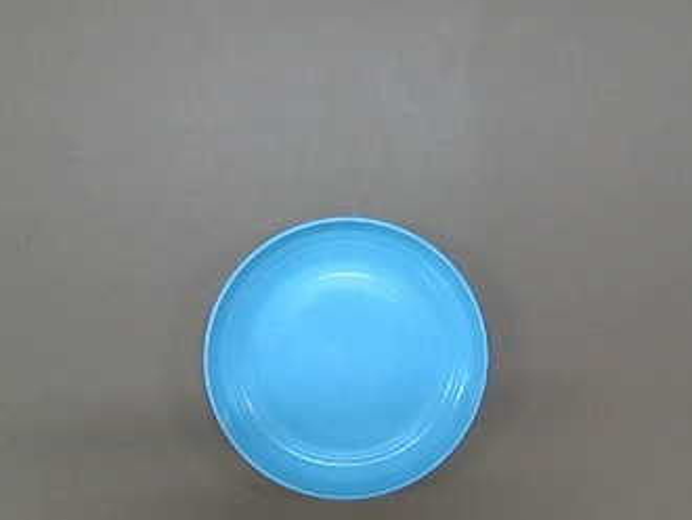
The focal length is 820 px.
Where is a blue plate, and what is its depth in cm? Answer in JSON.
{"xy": [344, 349], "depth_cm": 58.2}
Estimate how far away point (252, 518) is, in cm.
58.8
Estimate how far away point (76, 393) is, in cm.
58.0
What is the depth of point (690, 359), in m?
0.599
